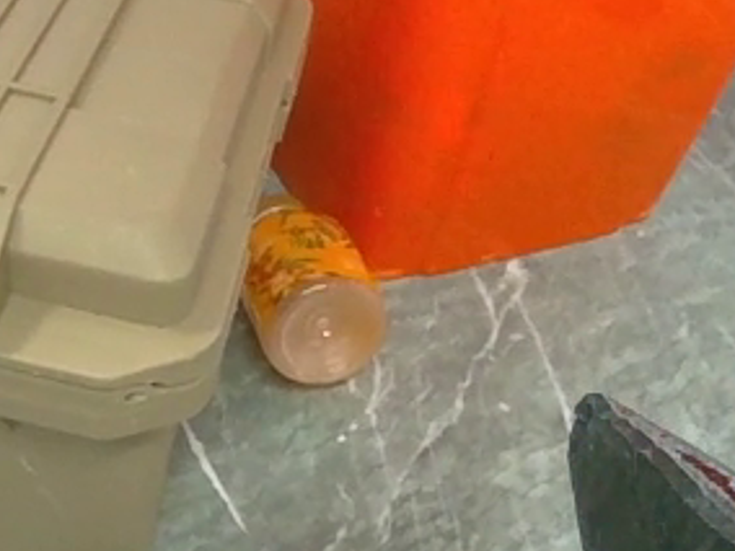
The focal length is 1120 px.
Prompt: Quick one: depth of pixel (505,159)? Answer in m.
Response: 0.611

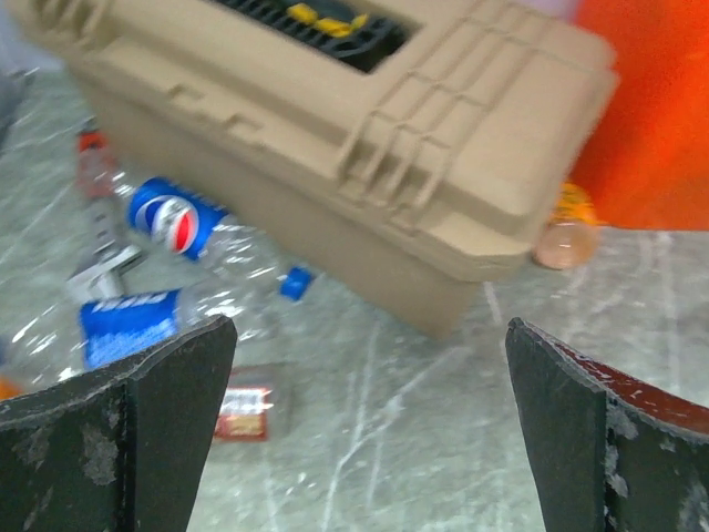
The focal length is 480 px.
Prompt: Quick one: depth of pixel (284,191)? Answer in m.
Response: 0.361

